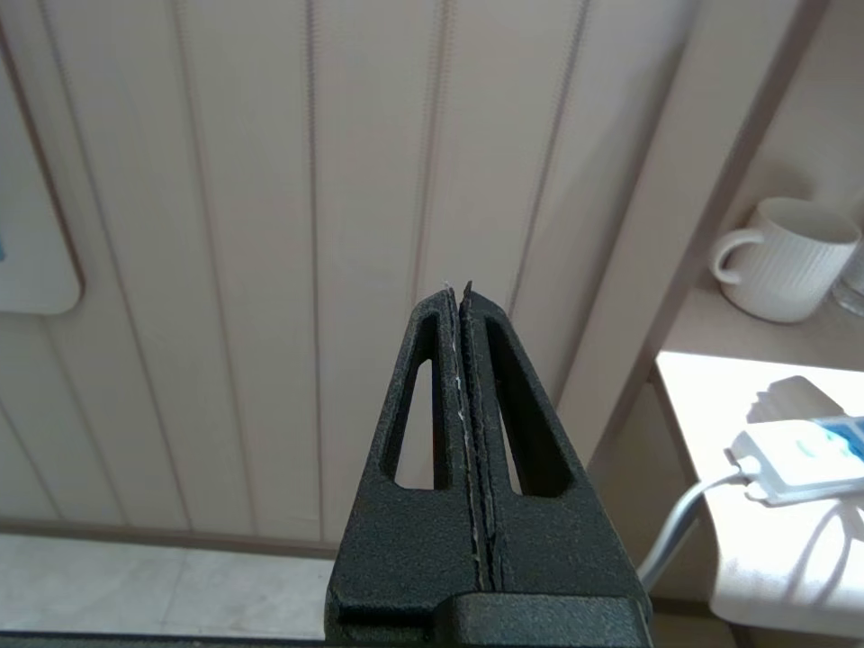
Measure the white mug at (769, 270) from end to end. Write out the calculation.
Real size ≈ 12.3 cm
Opposite edges: (744, 311), (812, 203)
Size in pixels = √((812 - 744)² + (311 - 203)²) = 128 px
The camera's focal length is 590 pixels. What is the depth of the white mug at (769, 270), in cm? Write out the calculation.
Distance from the camera = focal length · real size / size in pixels = 590 · 12.3 / 128 = 56.7 cm
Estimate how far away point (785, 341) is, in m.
0.540
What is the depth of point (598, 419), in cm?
59.3
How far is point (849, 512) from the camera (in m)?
0.400
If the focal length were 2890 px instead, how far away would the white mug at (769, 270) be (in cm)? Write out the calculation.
Distance from the camera = focal length · real size / size in pixels = 2890 · 12.3 / 128 = 277.7 cm
